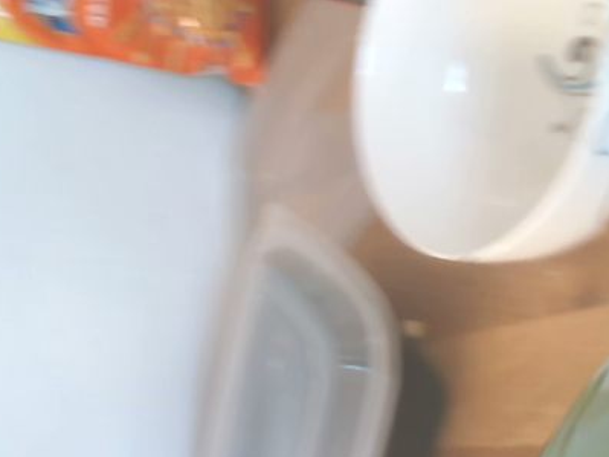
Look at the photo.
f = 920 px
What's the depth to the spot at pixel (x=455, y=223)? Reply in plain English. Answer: Looking through the camera, the spot at pixel (x=455, y=223) is about 349 mm away.
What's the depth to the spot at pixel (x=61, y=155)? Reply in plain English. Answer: Looking through the camera, the spot at pixel (x=61, y=155) is about 597 mm away.
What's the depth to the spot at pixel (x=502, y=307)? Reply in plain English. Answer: Looking through the camera, the spot at pixel (x=502, y=307) is about 396 mm away.
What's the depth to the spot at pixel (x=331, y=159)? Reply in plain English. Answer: Looking through the camera, the spot at pixel (x=331, y=159) is about 528 mm away.
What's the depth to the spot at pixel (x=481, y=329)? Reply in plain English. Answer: Looking through the camera, the spot at pixel (x=481, y=329) is about 407 mm away.
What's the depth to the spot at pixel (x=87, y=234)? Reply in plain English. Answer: Looking through the camera, the spot at pixel (x=87, y=234) is about 594 mm away.
